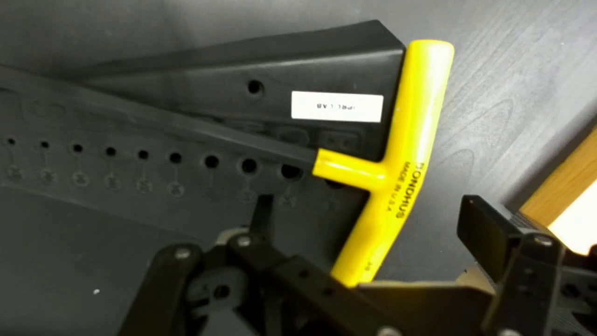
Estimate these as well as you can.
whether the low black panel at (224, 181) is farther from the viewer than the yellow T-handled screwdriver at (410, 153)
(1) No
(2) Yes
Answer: (2)
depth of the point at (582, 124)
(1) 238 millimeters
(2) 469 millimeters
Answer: (1)
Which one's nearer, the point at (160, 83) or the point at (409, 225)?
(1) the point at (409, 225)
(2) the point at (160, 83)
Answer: (2)
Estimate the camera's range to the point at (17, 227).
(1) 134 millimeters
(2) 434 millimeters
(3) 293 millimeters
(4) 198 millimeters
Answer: (4)
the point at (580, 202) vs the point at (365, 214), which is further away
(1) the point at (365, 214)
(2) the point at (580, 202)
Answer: (2)
